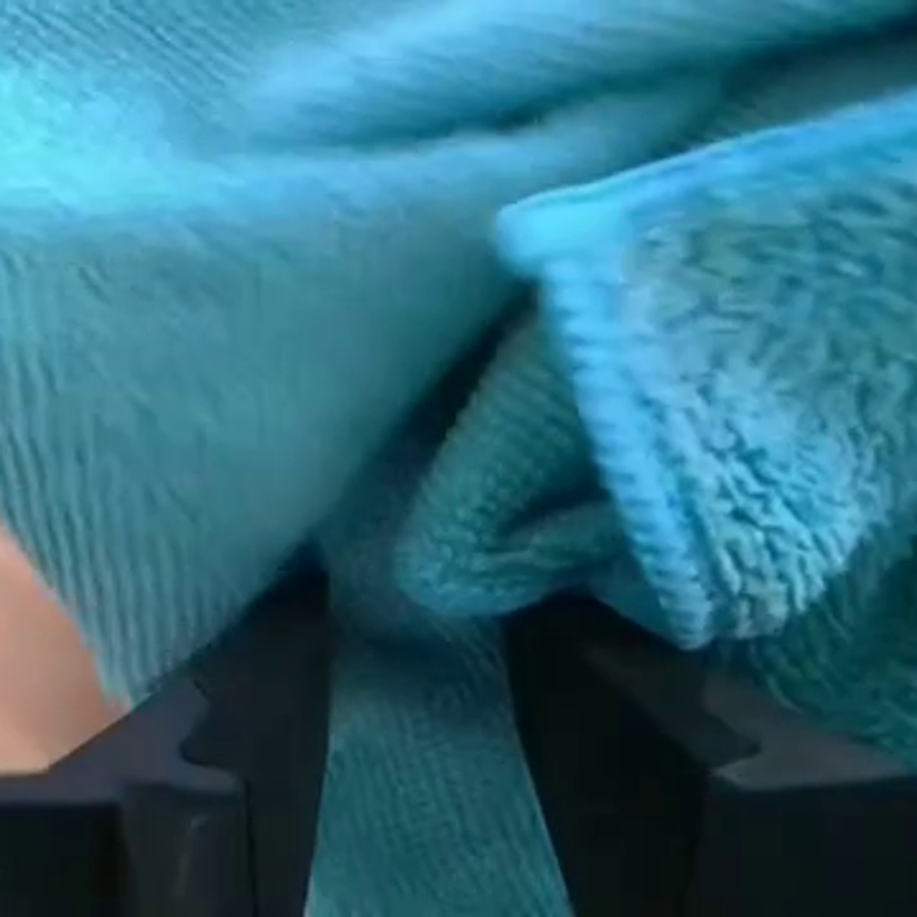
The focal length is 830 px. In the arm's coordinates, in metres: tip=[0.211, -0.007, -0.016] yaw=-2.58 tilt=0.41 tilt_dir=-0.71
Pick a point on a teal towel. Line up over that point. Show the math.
Teal towel: at (408, 689)
Where the gripper would land: (420, 603)
Gap right in the image ≈ -0.001 m
Gap up in the image ≈ -0.009 m
Image right, in the arm's axes = (cos(yaw), sin(yaw)) = (cos(-2.58), sin(-2.58)) = (-0.846, -0.533)
Image up, in the arm's axes = (-sin(yaw), cos(yaw)) = (0.533, -0.846)
Move = gap right * image right + gap up * image up = -0.001 * (-0.846, -0.533) + (-0.009) * (0.533, -0.846) = (-0.004, 0.008) m
Goal = tip + move = (0.211, -0.007) + (-0.004, 0.008) = (0.207, 0.001) m
Length of the move = sqrt((-0.004)^2 + 0.008^2) = 0.009 m
Lined up before moving (within 0.02 m)? 0.009 < 0.02, so yes
